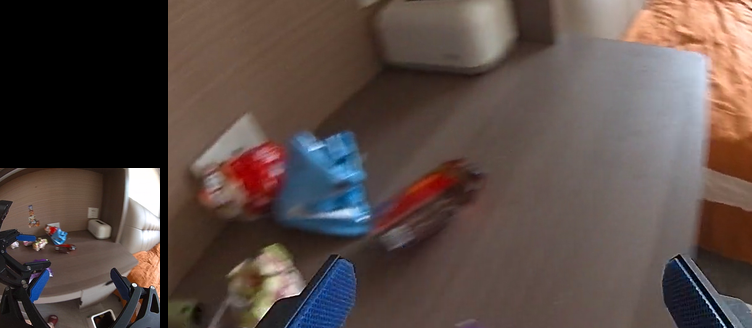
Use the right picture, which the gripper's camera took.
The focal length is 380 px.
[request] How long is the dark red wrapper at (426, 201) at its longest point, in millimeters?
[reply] Looks like 89 millimeters.
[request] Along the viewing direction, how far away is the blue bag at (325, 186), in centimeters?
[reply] Looks like 28.6 centimeters.
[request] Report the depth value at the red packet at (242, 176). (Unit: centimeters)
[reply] The red packet at (242, 176) sits about 30.1 centimeters away.
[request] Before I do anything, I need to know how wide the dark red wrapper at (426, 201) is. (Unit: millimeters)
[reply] Somewhere near 40 millimeters.
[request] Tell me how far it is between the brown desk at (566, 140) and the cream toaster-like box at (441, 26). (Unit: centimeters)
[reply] Roughly 20.9 centimeters.
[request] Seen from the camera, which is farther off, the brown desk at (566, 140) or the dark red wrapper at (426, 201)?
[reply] The brown desk lies farther out.
